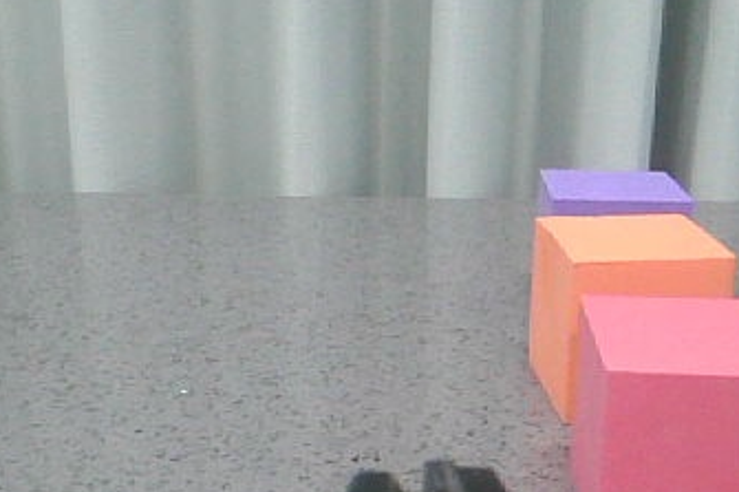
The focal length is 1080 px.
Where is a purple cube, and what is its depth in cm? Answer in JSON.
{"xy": [572, 190], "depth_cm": 47.5}
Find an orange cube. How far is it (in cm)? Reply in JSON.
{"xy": [585, 254], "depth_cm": 38.0}
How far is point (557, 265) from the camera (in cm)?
39.6
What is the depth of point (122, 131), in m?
0.695
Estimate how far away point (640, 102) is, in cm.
67.2
